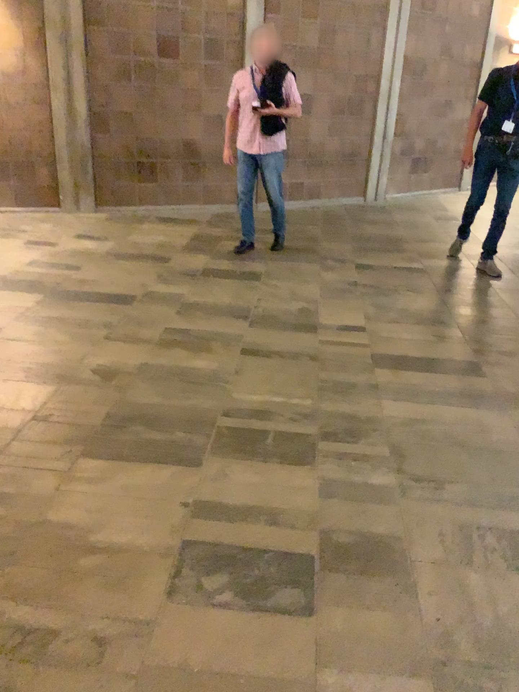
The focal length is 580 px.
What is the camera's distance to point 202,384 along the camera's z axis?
115 inches

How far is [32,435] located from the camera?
8.03 feet

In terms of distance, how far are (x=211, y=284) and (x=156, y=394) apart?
5.61ft

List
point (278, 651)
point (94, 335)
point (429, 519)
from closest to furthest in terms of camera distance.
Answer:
point (278, 651), point (429, 519), point (94, 335)

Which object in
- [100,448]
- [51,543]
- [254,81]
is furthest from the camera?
[254,81]

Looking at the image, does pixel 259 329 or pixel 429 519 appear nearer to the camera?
pixel 429 519

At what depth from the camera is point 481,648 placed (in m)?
1.59

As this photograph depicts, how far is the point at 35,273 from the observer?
4.41 m

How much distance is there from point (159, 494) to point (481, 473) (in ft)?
4.20

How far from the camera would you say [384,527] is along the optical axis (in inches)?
79.6

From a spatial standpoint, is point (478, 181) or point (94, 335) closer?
point (94, 335)

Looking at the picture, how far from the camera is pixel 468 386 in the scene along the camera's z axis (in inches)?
119

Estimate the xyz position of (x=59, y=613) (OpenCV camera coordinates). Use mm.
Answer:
(-566, 783, 1638)

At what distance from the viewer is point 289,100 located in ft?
15.6

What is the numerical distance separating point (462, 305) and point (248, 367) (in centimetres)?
190

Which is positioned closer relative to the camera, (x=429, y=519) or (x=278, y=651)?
(x=278, y=651)

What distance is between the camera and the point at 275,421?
8.63 feet

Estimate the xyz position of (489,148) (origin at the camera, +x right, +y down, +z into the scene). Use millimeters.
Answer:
(1890, -1554, 4715)

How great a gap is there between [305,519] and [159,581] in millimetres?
559

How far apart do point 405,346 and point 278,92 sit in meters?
2.51

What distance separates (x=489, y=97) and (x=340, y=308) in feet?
7.35

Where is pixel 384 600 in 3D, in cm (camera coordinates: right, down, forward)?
(38, 79, 173)

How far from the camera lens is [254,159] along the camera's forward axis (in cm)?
497
